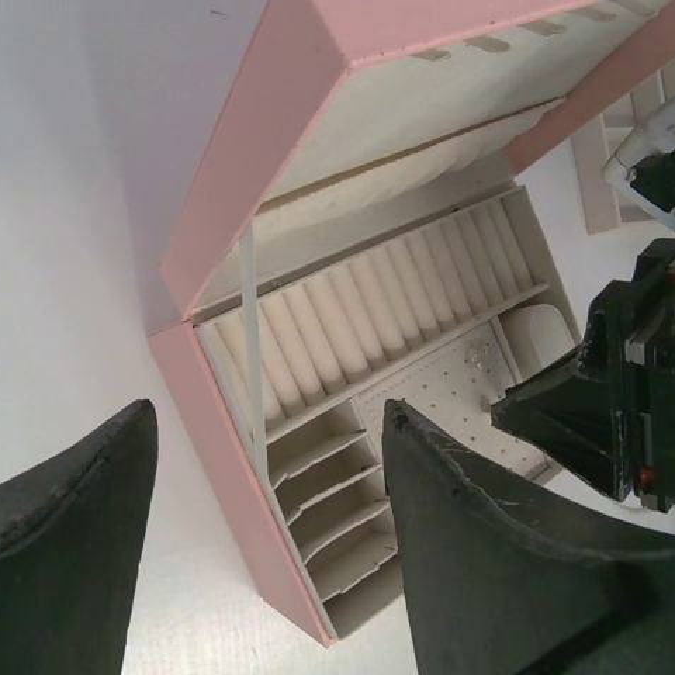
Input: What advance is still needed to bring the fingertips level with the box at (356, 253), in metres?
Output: 0.151m
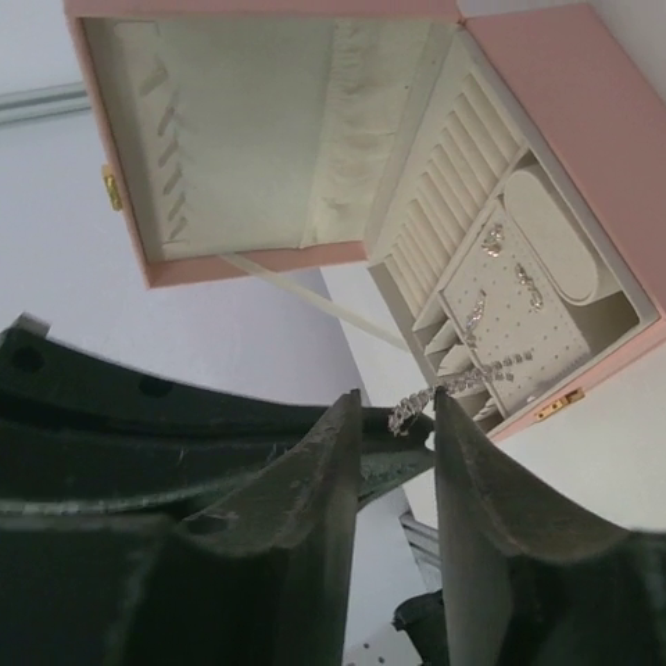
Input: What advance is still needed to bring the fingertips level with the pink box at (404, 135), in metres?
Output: 0.233m
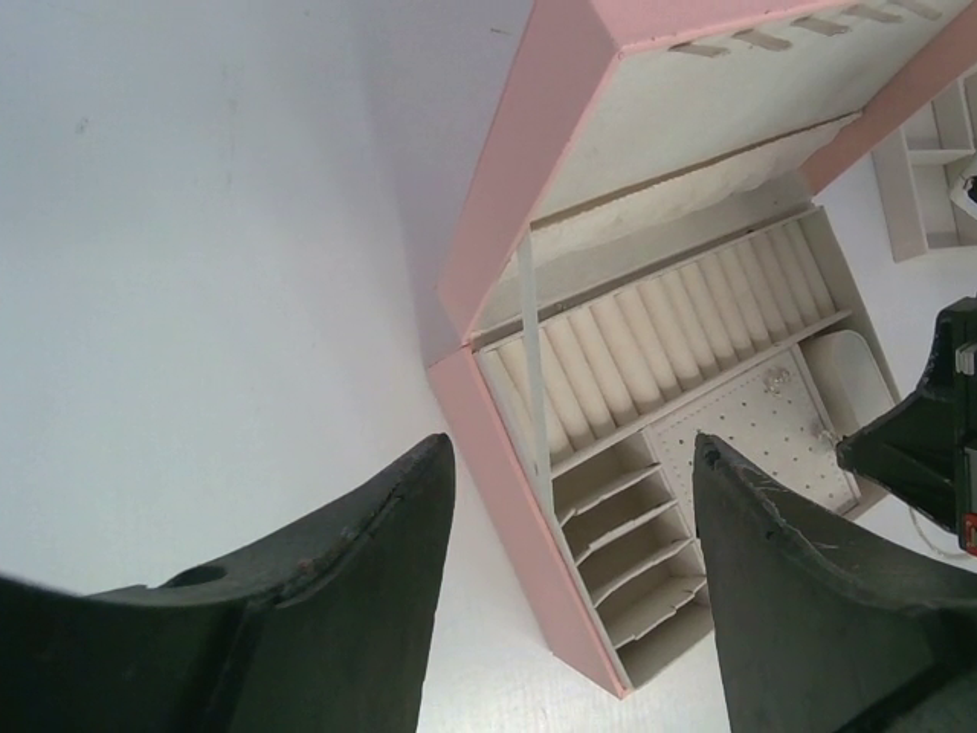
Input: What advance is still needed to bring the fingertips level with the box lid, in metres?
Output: 0.115m
